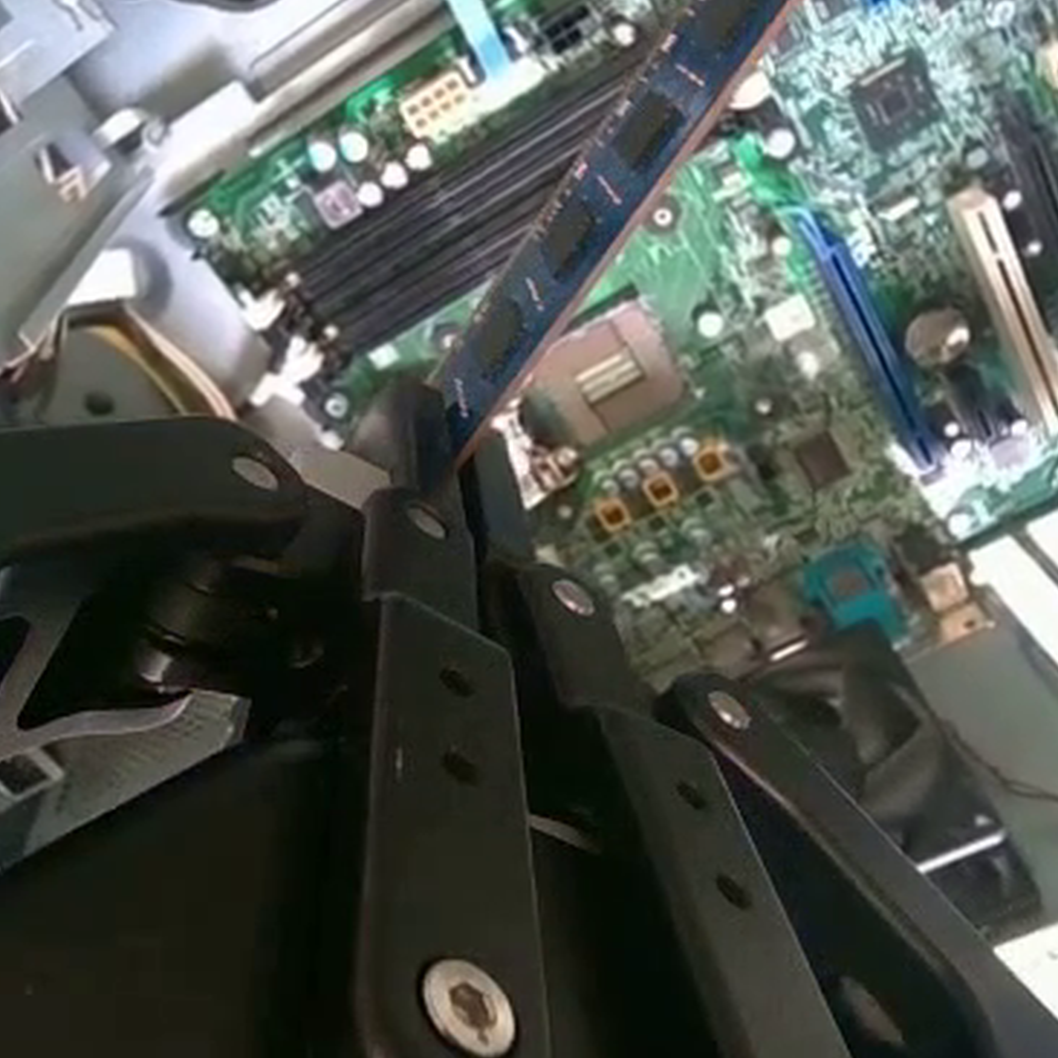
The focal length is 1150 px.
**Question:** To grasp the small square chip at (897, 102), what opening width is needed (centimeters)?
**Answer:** 2.2 cm

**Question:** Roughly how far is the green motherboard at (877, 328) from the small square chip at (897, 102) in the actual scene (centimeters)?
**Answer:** 6.7 cm

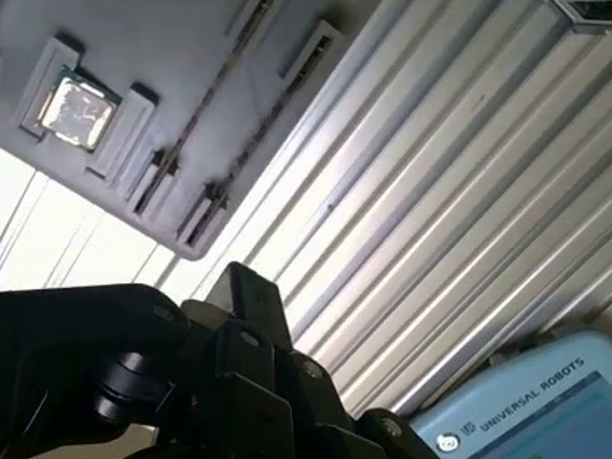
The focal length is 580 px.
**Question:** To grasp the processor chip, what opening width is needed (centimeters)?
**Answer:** 3.3 cm

